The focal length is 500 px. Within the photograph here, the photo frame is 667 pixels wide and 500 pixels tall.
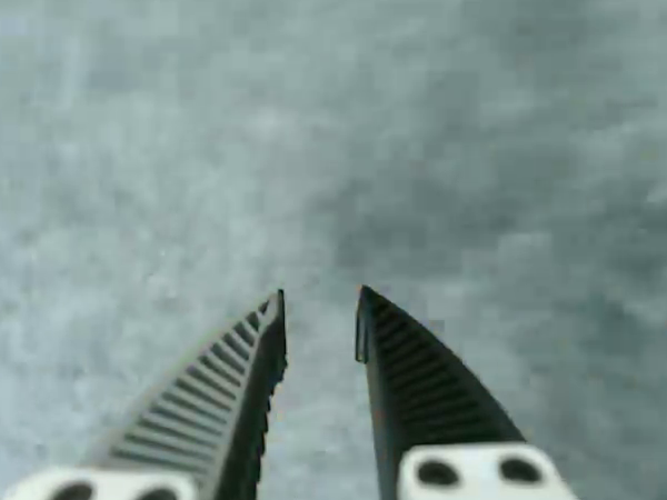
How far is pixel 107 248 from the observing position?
0.547 ft

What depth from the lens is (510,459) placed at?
76 millimetres

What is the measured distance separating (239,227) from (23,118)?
0.078 m

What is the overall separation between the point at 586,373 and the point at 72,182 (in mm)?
176

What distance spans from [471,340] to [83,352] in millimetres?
131

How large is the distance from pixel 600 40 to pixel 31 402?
21.7 centimetres

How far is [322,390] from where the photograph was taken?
165 millimetres

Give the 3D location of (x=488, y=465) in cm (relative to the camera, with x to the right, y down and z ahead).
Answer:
(2.2, 3.1, 7.4)

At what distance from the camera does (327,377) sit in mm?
164

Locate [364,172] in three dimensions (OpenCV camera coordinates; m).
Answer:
(0.009, -0.023, 0.149)

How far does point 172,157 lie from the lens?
15.9 centimetres

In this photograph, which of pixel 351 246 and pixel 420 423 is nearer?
pixel 420 423

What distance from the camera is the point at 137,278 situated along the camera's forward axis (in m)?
0.167

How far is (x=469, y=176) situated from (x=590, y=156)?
0.111 ft

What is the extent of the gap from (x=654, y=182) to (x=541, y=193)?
0.103 ft

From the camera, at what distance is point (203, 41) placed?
0.500 feet

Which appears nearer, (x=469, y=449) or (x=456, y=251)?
(x=469, y=449)

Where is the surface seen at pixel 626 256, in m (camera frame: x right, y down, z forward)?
(0.087, 0.002, 0.152)

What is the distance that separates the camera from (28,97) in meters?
0.160

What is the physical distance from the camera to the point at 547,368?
0.532 feet

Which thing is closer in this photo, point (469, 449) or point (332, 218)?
point (469, 449)
